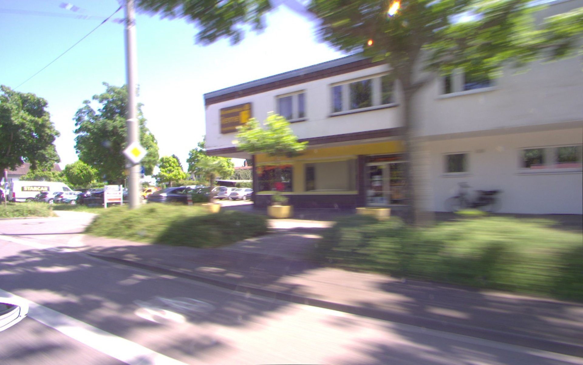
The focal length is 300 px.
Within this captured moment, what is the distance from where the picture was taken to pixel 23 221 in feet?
50.3

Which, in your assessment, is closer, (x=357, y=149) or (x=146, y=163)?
(x=357, y=149)

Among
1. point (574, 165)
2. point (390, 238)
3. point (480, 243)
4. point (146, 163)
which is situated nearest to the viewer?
point (480, 243)

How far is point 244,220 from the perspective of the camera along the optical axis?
28.2 feet

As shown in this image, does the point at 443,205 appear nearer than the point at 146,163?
Yes

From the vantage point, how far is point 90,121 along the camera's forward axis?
23.0m

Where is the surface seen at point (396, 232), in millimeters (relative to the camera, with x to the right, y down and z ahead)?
(1912, 778, 5439)

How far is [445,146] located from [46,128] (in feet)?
81.4

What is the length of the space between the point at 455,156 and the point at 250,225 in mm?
9819

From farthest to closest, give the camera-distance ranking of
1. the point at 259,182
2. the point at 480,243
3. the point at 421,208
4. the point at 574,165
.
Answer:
1. the point at 259,182
2. the point at 574,165
3. the point at 421,208
4. the point at 480,243

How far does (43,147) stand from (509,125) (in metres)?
27.6

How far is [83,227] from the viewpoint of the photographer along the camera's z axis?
1276cm

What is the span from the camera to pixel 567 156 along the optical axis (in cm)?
1120

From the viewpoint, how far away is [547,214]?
11277 millimetres

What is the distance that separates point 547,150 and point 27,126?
28.3 m

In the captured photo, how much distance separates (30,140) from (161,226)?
20.0m

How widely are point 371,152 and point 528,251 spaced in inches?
438

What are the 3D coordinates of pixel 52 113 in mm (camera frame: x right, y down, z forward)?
(-18708, -5585, 23303)

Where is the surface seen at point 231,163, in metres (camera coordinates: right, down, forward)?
(-9.30, -3.66, 45.83)

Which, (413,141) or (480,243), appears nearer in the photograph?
(480,243)

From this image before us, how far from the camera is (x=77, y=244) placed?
29.3 ft

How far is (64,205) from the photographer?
2414 cm

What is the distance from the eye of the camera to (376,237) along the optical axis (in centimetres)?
533
